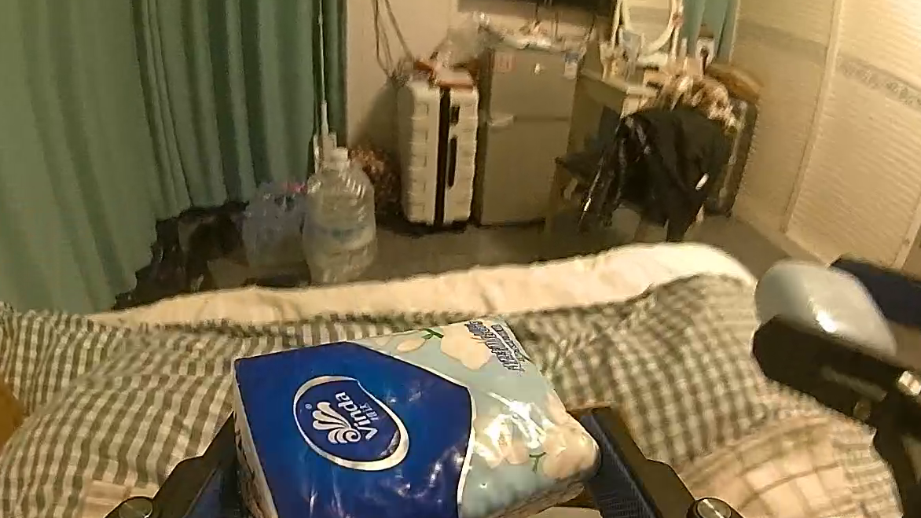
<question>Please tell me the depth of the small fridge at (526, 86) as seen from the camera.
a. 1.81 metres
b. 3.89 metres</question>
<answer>a</answer>
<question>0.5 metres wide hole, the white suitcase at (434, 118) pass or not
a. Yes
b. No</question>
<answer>a</answer>
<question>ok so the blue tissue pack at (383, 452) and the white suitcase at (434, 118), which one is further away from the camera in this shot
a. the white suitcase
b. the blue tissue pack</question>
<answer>a</answer>
